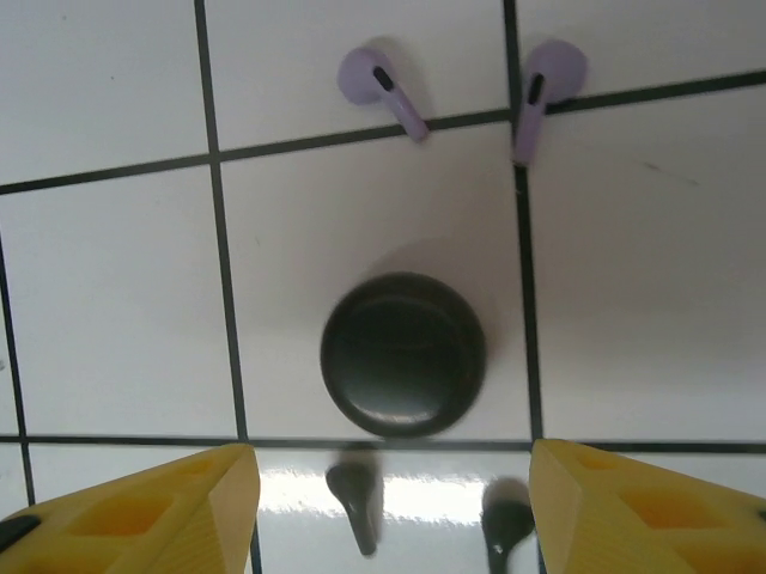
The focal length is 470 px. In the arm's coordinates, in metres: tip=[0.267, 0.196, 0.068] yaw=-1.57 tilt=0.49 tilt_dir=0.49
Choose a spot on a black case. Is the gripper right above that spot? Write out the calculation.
Black case: at (403, 354)
Going straight down, the gripper lands at: (428, 405)
Gap right in the image ≈ -0.007 m
Gap up in the image ≈ 0.015 m
Image right, in the arm's axes = (cos(yaw), sin(yaw)) = (cos(-1.57), sin(-1.57)) = (0.001, -1.000)
Image up, in the arm's axes = (-sin(yaw), cos(yaw)) = (1.000, 0.001)
Move = gap right × image right + gap up × image up = -0.007 × (0.001, -1.000) + 0.015 × (1.000, 0.001) = (0.015, 0.007) m
Goal = tip + move = (0.267, 0.196) + (0.015, 0.007) = (0.282, 0.203) m
Length of the move = √(0.015² + 0.007²) = 0.017 m
Lined up (within 0.02 m)? 0.017 < 0.02, so yes
